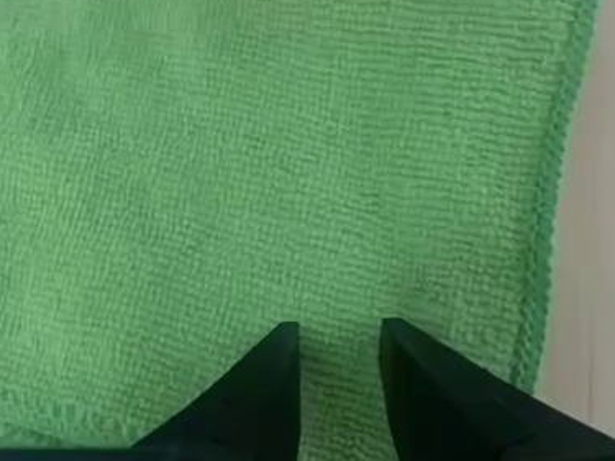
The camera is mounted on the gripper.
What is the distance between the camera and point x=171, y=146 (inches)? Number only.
5
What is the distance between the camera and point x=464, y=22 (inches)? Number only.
5
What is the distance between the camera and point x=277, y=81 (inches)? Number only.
5
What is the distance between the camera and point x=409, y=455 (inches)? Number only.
3
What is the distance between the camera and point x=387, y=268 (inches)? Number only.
5
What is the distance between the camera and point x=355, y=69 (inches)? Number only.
5
